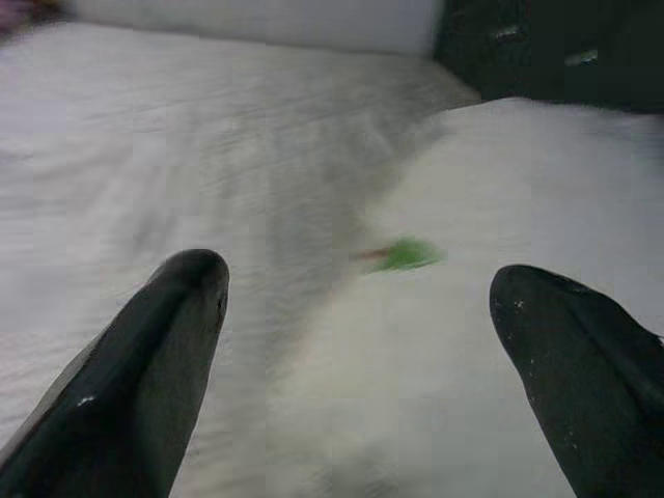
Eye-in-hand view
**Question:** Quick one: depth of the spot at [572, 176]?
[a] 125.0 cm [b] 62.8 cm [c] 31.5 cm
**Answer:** c

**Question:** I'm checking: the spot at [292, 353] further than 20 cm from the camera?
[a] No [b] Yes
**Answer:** b

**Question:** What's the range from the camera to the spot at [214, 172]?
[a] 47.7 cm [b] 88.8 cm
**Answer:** a

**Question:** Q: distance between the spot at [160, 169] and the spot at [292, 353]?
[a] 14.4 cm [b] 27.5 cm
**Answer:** b

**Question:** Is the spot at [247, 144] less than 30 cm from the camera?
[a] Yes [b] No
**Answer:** b

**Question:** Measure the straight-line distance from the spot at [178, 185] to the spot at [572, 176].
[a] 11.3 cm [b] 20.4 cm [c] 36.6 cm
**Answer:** c

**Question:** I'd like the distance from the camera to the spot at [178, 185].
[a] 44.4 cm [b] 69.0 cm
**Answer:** a

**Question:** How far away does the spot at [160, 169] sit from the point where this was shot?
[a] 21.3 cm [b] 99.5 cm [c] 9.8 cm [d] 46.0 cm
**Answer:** d

